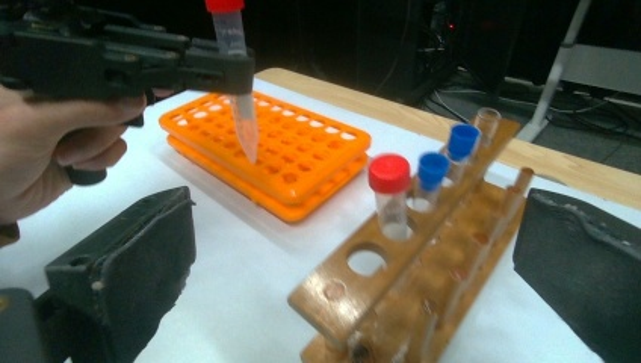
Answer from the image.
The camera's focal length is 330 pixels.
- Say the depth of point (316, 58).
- 1.652 metres
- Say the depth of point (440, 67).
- 1.874 metres
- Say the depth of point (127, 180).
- 0.389 metres
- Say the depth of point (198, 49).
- 0.202 metres
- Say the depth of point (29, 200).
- 0.209 metres
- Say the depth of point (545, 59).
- 1.818 metres
